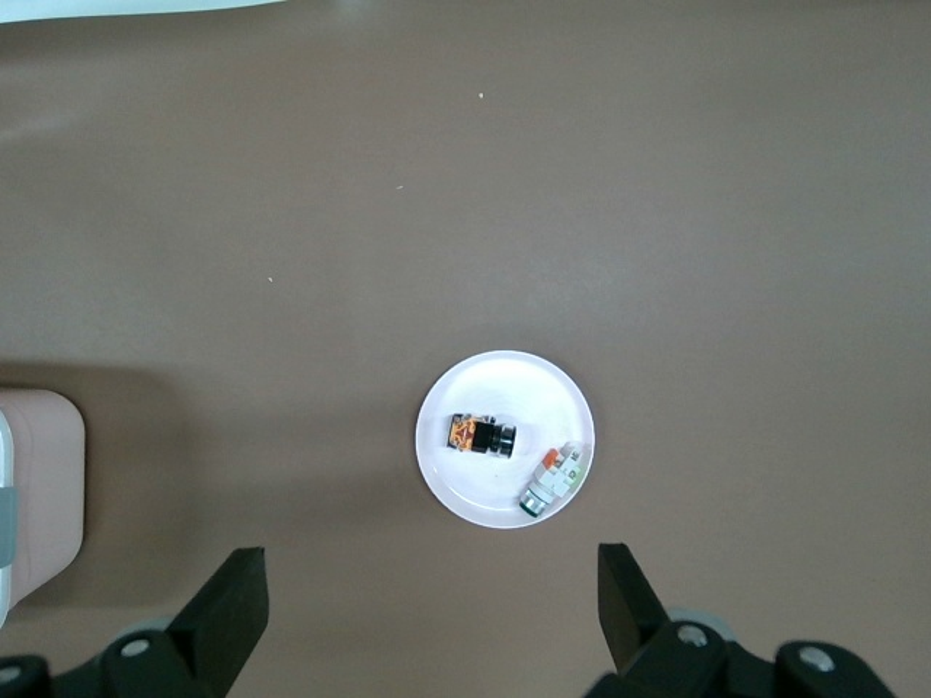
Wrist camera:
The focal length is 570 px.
Does the plate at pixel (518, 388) lie closer than 1000 mm to the tips of the claw? Return a boolean. true
